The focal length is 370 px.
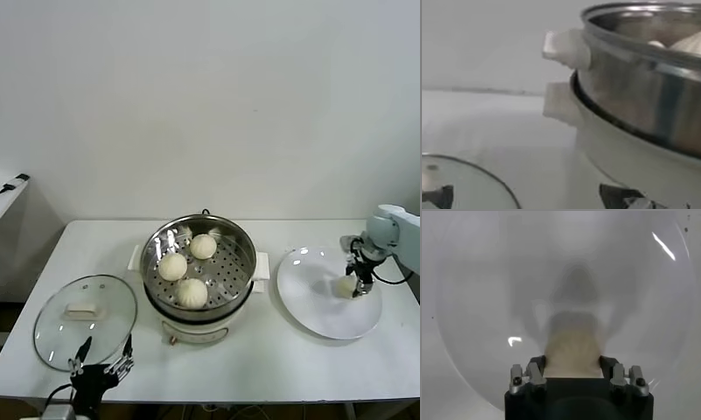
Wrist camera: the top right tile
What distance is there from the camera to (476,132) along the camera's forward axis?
575 mm

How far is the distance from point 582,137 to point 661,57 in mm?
137

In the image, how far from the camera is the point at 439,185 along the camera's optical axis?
43.3cm

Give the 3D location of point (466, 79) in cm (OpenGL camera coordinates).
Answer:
(-19.1, 5.0, -71.6)

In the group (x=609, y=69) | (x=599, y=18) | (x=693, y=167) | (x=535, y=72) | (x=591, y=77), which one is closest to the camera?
(x=693, y=167)

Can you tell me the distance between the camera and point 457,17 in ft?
2.188

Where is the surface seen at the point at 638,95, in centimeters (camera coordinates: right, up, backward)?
(5.7, 0.7, -29.1)

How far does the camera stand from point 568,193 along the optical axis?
458 millimetres

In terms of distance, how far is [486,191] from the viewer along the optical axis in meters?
0.439

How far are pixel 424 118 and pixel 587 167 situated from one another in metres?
0.345

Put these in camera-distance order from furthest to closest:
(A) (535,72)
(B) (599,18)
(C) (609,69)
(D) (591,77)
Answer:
(A) (535,72) → (B) (599,18) → (D) (591,77) → (C) (609,69)

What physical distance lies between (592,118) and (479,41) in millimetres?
419

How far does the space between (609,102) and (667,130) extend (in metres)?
0.057

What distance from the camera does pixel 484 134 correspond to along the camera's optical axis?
1.872ft

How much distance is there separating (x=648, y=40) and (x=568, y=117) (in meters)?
0.167

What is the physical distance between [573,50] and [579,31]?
0.050 meters

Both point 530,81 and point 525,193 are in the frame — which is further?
point 530,81

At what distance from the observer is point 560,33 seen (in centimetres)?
38.4

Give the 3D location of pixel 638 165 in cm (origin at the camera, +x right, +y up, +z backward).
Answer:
(6.1, -5.0, -31.1)

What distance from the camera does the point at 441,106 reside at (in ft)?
2.119

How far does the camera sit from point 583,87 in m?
0.365

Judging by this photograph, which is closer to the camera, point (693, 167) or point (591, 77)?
point (693, 167)
